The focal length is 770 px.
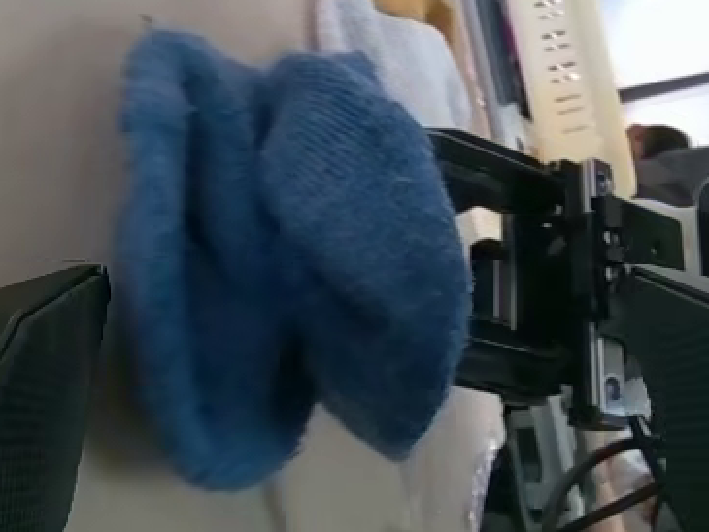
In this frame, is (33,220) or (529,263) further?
(529,263)

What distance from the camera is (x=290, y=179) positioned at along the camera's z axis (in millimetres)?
118

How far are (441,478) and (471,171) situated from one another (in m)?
0.131

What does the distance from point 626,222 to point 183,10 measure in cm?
13.1

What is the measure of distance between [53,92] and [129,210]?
0.070 feet

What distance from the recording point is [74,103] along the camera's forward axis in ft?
0.364

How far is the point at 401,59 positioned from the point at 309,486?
178 mm

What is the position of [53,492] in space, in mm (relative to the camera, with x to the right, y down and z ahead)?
(-31, 23, 78)

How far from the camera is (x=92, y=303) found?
0.305ft

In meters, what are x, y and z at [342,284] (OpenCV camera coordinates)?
(-0.002, 0.003, 0.117)

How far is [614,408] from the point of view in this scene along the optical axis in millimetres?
212

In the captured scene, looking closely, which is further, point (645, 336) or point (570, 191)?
point (570, 191)

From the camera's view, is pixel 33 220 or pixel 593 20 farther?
pixel 593 20

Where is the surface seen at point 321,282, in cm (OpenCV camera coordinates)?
(-0.5, 0.3, 12.2)

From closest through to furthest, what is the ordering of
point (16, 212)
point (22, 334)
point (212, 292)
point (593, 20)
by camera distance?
1. point (22, 334)
2. point (16, 212)
3. point (212, 292)
4. point (593, 20)

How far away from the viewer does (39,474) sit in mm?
74

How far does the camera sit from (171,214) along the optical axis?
107 mm

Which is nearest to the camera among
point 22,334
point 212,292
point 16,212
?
point 22,334

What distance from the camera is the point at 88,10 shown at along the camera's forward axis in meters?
0.120

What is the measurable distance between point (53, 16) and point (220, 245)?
0.141 ft

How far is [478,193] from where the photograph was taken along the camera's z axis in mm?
215

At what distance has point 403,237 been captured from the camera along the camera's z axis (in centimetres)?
11.6
